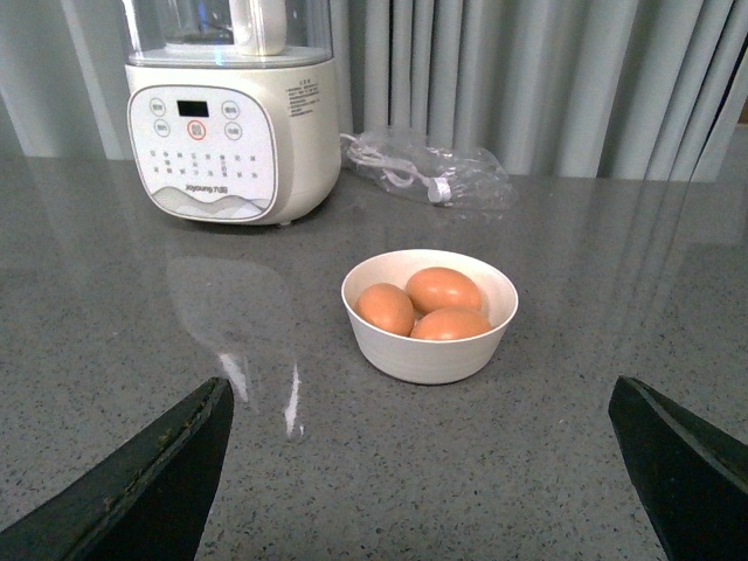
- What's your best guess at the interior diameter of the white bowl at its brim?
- 10.9 centimetres.
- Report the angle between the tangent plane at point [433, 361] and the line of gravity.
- 14 degrees.
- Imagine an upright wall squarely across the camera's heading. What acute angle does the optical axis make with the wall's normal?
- 30 degrees.
